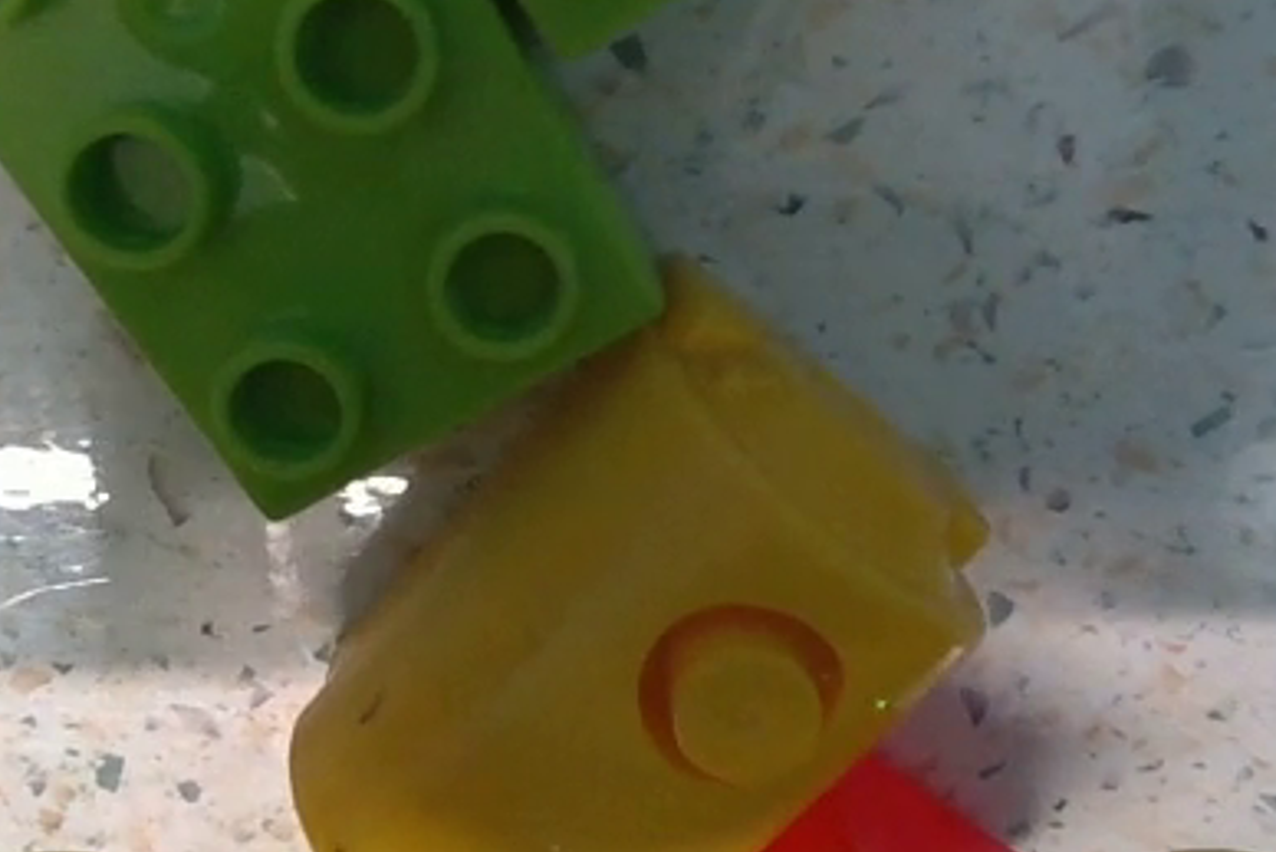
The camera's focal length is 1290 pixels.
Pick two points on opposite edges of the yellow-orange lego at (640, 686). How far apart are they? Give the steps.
True span ≈ 3.3 cm
Endpoints: (454, 523), (791, 818)
Span in pixels = sqrt((791 - 454)^2 + (818 - 523)^2) = 448 px
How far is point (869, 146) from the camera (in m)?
0.099
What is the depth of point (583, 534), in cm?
8.5
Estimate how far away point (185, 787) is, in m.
0.120
